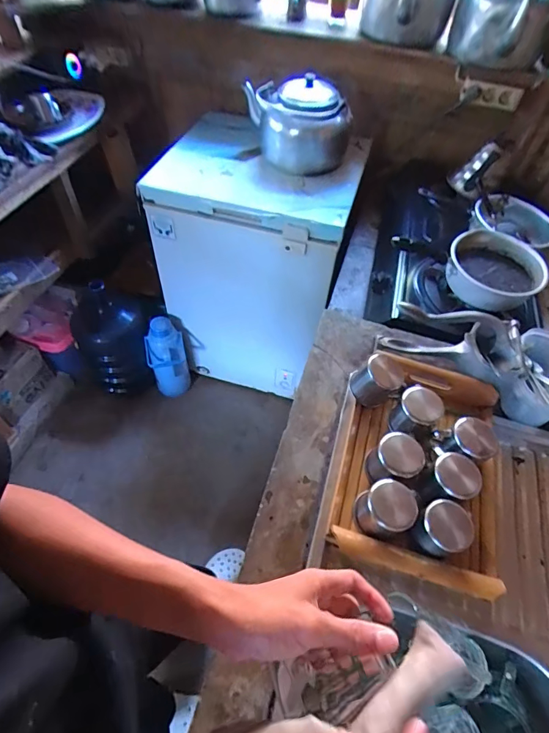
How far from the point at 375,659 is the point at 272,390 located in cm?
135.3

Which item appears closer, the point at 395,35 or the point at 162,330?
the point at 395,35

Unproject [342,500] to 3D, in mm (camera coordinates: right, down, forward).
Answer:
(100, 195, 602)

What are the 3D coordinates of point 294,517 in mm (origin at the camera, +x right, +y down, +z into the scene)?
(29, 215, 588)

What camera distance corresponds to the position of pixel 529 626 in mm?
533

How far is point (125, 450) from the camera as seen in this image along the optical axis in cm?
159.0

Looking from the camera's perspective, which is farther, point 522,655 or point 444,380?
point 444,380

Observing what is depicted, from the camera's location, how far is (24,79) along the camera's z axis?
4.097 ft

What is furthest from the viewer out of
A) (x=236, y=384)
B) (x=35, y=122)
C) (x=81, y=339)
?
(x=236, y=384)

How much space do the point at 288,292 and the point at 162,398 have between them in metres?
0.70

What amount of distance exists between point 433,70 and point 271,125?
18.97 inches

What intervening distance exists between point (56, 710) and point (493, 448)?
0.58m

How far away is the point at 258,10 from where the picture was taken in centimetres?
128.8

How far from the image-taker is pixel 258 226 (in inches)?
45.03

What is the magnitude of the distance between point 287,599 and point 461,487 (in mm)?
341

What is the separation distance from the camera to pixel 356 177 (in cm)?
118.3

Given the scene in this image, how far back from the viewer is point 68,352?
158.5cm

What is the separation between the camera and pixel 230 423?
164.3 cm

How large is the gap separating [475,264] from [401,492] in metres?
0.58

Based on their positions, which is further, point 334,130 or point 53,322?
point 53,322

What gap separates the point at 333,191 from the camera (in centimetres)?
111.4

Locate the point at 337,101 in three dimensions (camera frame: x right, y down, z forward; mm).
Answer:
(172, -725, 1131)

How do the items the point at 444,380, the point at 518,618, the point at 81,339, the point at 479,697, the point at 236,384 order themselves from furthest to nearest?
1. the point at 236,384
2. the point at 81,339
3. the point at 444,380
4. the point at 518,618
5. the point at 479,697
